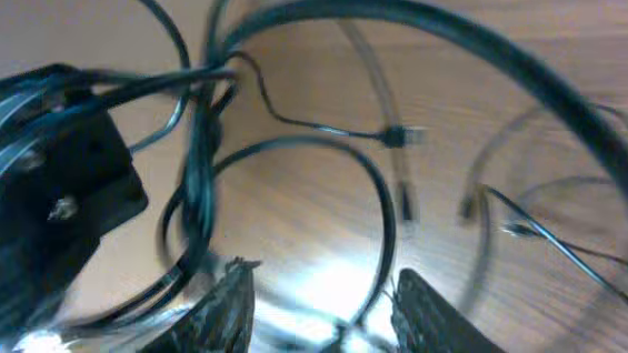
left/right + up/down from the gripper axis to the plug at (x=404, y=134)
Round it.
Move 4 inches to the right and 4 inches down.
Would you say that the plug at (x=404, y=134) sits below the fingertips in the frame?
No.
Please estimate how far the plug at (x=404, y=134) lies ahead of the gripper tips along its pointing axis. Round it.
That'd be 15 inches.
